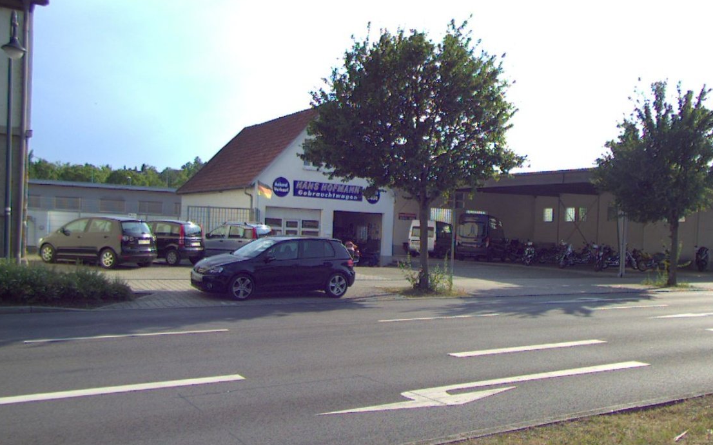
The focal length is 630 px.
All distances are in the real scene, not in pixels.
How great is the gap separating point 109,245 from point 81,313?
827 cm

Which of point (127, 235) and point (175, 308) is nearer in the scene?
point (175, 308)

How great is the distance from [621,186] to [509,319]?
14.1 m

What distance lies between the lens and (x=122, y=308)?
12374mm

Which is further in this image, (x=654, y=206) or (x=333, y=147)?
(x=654, y=206)

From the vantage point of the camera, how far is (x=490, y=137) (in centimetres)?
1860

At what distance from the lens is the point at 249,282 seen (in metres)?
14.9

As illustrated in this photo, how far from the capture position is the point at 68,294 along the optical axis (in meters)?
13.0

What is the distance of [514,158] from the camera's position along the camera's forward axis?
19637 mm

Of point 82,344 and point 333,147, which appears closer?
point 82,344

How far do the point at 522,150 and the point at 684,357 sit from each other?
40.5 ft

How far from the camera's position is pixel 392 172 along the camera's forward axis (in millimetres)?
19902

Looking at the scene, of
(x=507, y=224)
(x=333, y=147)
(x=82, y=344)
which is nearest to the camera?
(x=82, y=344)

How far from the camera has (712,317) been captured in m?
12.8

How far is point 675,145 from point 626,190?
2252 millimetres

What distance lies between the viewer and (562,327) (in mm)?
10913

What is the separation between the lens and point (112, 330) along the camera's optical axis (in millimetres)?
9772

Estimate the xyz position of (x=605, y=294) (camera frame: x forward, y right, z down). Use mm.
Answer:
(17879, 7035, 1972)

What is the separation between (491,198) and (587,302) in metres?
35.7

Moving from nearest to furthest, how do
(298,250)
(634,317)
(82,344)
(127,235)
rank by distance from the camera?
1. (82,344)
2. (634,317)
3. (298,250)
4. (127,235)

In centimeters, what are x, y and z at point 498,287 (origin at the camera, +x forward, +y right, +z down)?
(1925, 430, 190)

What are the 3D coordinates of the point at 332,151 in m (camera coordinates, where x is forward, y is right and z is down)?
(16.73, -0.62, -1.80)

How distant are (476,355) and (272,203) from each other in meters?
23.1
